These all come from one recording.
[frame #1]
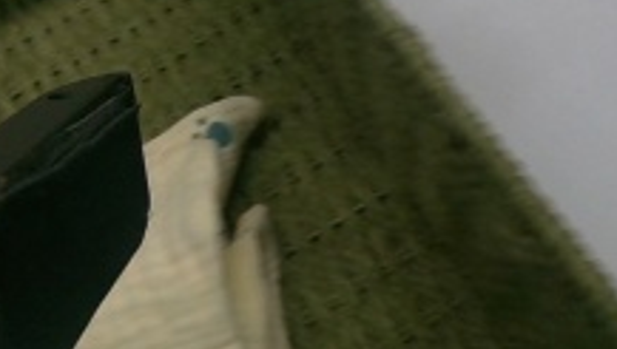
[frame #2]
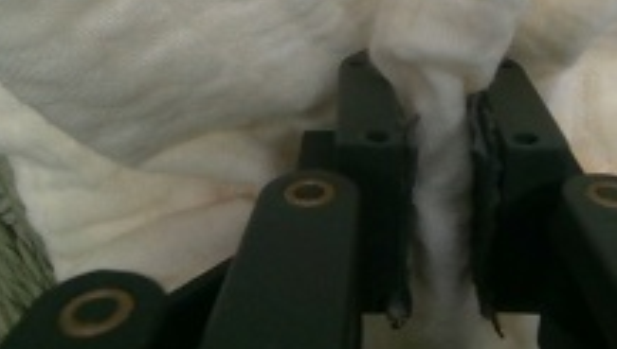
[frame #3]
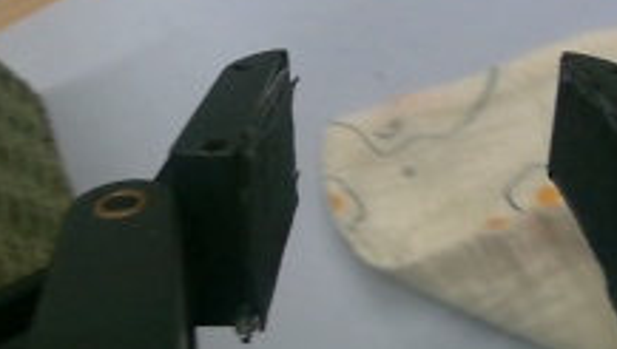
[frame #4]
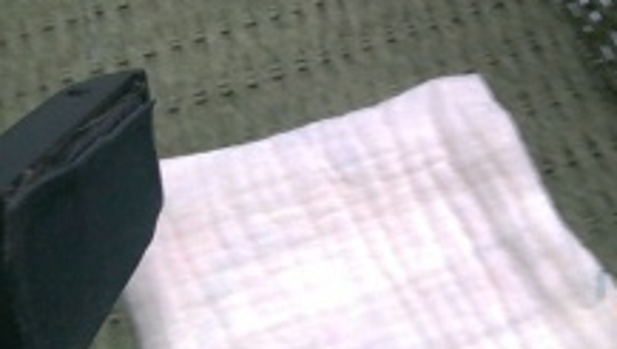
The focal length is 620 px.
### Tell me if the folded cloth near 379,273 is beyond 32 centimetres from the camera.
no

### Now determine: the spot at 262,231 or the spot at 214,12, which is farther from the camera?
spot at 214,12

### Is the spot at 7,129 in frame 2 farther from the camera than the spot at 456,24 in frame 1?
no

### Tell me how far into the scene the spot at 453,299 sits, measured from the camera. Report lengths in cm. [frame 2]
9.6

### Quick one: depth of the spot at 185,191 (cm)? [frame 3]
8.0

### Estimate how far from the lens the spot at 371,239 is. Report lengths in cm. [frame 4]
20.2

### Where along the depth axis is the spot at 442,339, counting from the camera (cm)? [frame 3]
21.6

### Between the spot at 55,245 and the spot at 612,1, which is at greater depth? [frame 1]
spot at 612,1

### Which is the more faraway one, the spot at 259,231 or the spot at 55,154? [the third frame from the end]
spot at 55,154

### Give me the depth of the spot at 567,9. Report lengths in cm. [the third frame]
24.9

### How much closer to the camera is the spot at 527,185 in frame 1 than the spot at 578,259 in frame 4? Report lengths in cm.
6.9

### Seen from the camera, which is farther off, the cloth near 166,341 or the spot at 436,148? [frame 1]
cloth near 166,341

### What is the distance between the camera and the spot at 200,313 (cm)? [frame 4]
19.2

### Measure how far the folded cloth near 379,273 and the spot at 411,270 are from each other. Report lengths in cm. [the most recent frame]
1.0

